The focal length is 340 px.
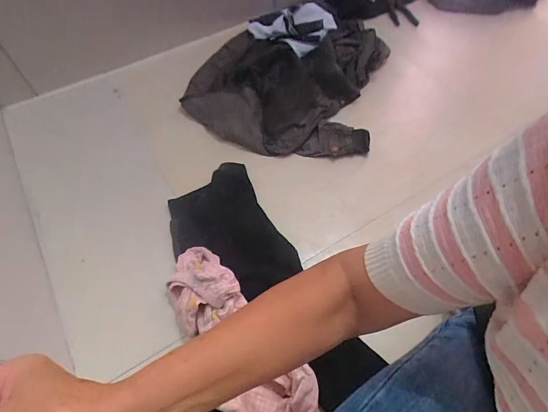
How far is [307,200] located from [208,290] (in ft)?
0.971

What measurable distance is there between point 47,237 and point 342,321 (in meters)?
0.651

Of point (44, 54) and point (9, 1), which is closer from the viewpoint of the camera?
point (9, 1)

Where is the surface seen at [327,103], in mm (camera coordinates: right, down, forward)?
(138, -261, 878)

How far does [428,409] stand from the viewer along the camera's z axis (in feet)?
0.901

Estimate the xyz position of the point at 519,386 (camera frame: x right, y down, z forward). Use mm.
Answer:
(164, 120, 229)

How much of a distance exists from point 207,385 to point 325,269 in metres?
0.148

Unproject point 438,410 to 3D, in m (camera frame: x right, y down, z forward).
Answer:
(0.132, 0.163, 0.274)

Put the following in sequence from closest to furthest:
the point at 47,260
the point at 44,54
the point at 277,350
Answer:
the point at 277,350 < the point at 47,260 < the point at 44,54

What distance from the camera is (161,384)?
231 mm

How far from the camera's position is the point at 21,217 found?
67.3 centimetres

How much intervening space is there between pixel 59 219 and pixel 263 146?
478 millimetres

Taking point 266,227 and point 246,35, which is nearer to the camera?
point 266,227

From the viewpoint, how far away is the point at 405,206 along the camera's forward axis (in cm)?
75.0

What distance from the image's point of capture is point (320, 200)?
75.1cm

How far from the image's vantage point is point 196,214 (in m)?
0.739

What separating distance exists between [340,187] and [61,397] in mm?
642

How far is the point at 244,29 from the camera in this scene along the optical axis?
1.090m

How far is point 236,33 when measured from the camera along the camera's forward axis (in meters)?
1.097

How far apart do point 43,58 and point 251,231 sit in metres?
0.929

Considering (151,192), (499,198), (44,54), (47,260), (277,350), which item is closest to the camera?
(499,198)

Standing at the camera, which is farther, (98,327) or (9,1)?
(9,1)

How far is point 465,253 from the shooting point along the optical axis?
0.231 m
